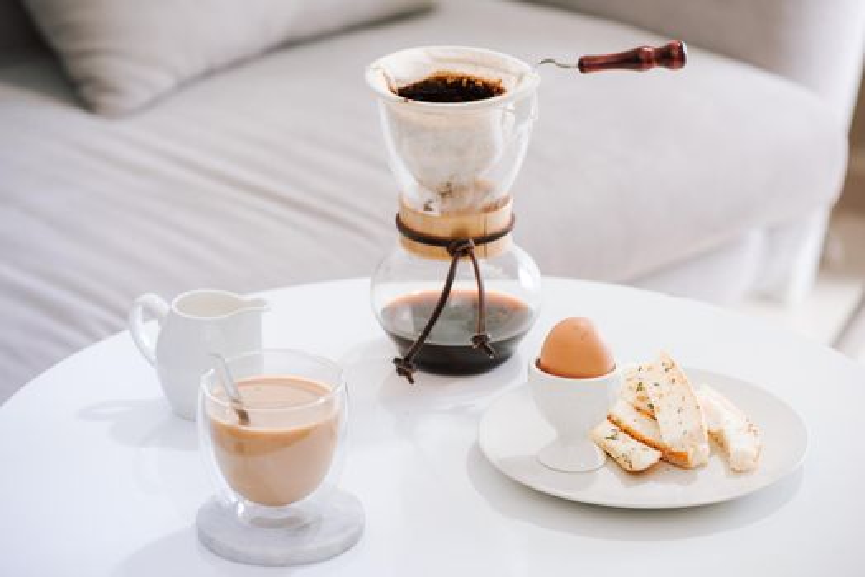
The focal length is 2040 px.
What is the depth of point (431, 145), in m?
1.253
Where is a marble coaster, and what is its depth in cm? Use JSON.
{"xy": [283, 538], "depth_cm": 113.1}
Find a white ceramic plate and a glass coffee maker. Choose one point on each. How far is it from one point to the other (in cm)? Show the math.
White ceramic plate: at (651, 485), depth: about 117.0 cm
Glass coffee maker: at (463, 198), depth: about 128.4 cm
Gap in the image plane: about 20.1 cm
Depth gap = 128.4 - 117.0 = 11.4 cm
Distance = sqrt(gap in the image plane^2 + depth gap^2) = sqrt(20.1^2 + 11.4^2) = 23.1 cm
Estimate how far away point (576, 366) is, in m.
1.174
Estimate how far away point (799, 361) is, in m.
1.332
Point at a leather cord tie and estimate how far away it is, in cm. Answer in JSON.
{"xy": [456, 256], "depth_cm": 127.6}
